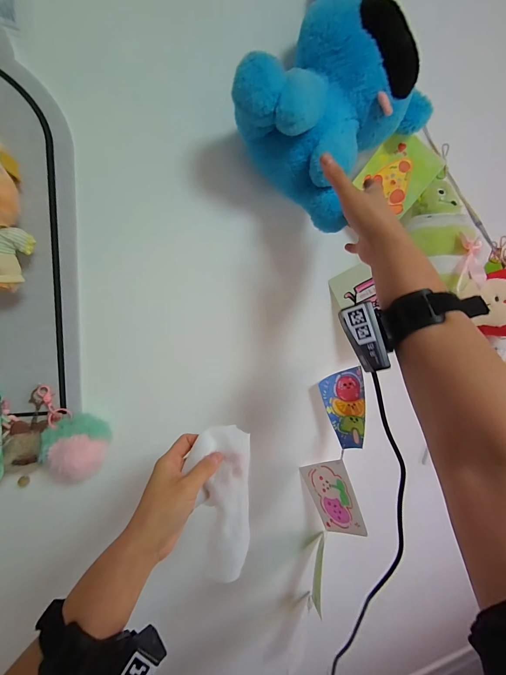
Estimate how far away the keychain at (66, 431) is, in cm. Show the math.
Endpoints: (50, 391), (50, 474)
Physical size ≈ 12.2 cm
Size in the image = 474 − 391 = 83 px
Focal length ≈ 300 px
Distance from the camera = focal length × physical size ÷ size in the image = 300 × 12.2 ÷ 83 = 44.1 cm
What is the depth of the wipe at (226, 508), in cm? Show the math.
Endpoints: (216, 426), (215, 580)
Physical size ≈ 17.5 cm
Size in the image = √((216 − 215)² + (580 − 426)²) = 154 px
Distance from the camera = focal length × physical size ÷ size in the image = 300 × 17.5 ÷ 154 = 34.1 cm
